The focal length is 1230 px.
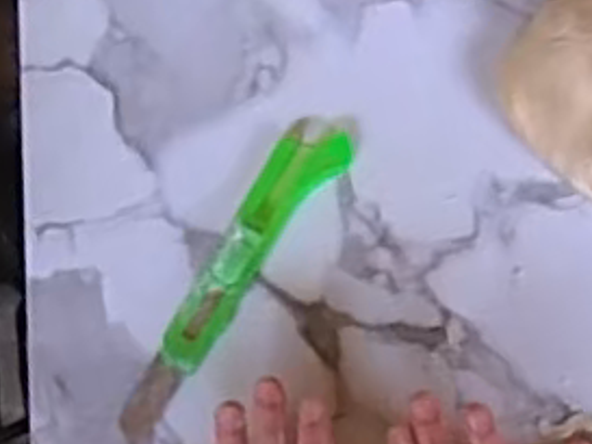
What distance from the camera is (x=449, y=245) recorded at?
618 millimetres

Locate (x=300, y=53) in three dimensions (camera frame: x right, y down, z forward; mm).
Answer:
(2, -89, 648)

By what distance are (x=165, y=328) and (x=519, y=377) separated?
17.5 cm

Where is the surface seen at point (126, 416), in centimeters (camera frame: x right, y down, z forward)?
(-8.2, 9.5, 59.9)

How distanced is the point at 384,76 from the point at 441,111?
3.5 centimetres

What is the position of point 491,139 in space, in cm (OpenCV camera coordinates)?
(10.1, -4.3, 63.4)

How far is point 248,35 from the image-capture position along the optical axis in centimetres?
65.2

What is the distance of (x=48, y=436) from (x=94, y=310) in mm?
65

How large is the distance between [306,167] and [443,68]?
0.299 feet

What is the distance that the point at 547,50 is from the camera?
0.611 meters

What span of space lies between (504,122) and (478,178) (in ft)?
0.106

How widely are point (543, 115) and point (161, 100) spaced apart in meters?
0.197

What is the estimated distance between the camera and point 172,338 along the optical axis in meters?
0.603

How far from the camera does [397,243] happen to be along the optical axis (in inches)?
24.35

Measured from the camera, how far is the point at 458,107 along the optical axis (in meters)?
0.639

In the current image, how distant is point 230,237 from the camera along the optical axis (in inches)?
23.95

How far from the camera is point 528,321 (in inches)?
23.89

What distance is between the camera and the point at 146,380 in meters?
0.602
